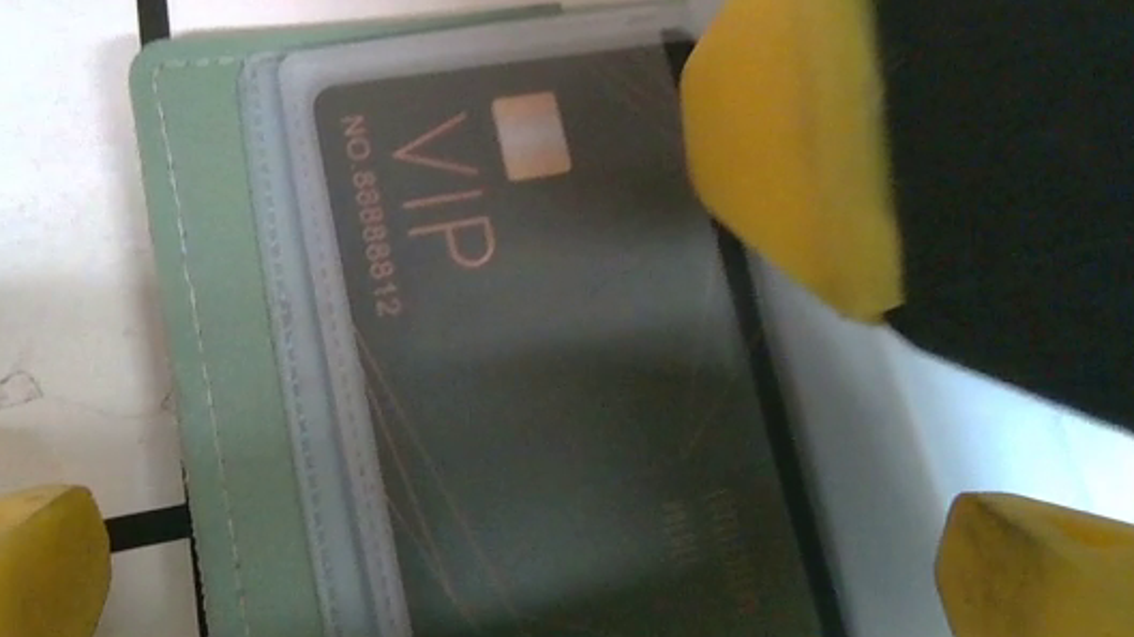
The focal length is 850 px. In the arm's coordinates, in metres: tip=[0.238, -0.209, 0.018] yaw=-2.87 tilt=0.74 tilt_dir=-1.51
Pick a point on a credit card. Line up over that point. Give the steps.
Credit card: at (603, 573)
Where the gripper would land: (515, 528)
Gap right in the image: about 0.010 m
Gap up in the image: about -0.005 m
Image right, in the arm's axes = (cos(yaw), sin(yaw)) = (cos(-2.87), sin(-2.87)) = (-0.963, -0.268)
Image up, in the arm's axes = (-sin(yaw), cos(yaw)) = (0.268, -0.963)
Move = gap right * image right + gap up * image up = 0.010 * (-0.963, -0.268) + (-0.005) * (0.268, -0.963) = (-0.011, 0.002) m
New position = tip + move = (0.238, -0.209) + (-0.011, 0.002) = (0.227, -0.207) m
Distance to move = sqrt((-0.011)^2 + 0.002^2) = 0.011 m
Lined up already (within 0.02 m)? 0.011 < 0.02, so yes
